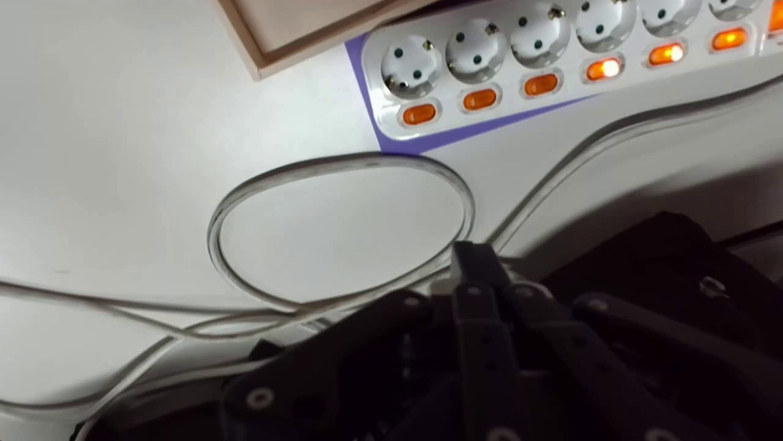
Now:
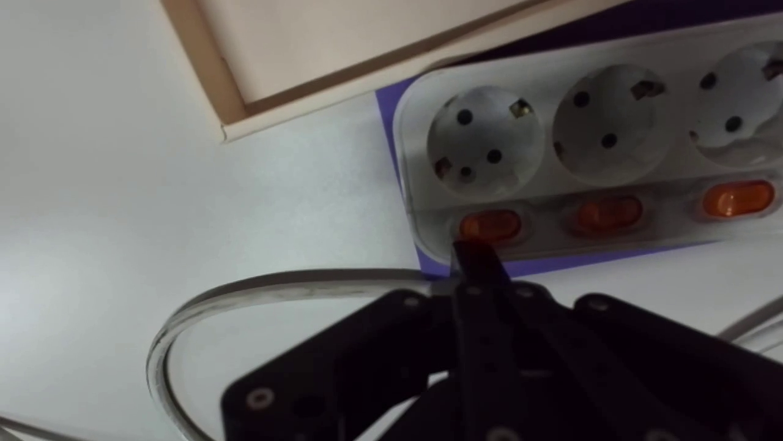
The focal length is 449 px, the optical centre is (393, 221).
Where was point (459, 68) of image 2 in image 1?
[394, 25]
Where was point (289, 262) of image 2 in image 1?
[298, 155]
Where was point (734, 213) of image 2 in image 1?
[541, 92]
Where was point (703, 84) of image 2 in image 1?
[520, 23]
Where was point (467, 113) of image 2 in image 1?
[400, 50]
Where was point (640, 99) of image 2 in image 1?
[489, 35]
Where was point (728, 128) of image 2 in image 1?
[536, 47]
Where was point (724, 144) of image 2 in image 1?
[536, 55]
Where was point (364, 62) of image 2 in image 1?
[335, 22]
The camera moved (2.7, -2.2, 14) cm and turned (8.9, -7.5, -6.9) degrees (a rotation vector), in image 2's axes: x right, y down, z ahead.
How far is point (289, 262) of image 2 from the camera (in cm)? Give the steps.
Match in image 1: (298, 155)
Lens distortion: small
With the camera's turn undone = (298, 155) rotated by (-8.9, 7.5, 6.9) degrees = (363, 219)
Shift in x = 363 − 289 = 74 px
Pixels from centre = 363 − 393 = -30 px
Depth = (focal length × move right − pixels from centre × move ahead) / shift = (449 × 2.7 − (-30) × 14) / 74 = (1212.3 − (-420)) / 74 = 1632.3 / 74 = 22.1 cm
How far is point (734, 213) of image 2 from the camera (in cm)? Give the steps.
Match in image 1: (541, 92)
Lens distortion: small
With the camera's turn undone = (541, 92) rotated by (-8.9, 7.5, 6.9) degrees = (615, 182)
Shift in x = 615 − 734 = -119 px
Pixels from centre = 615 − 393 = 222 px
Depth = (focal length × move right − pixels from centre × move ahead) / shift = (449 × 2.7 − 222 × 14) / (-119) = (1212.3 − 3108) / (-119) = -1895.7 / (-119) = 15.9 cm
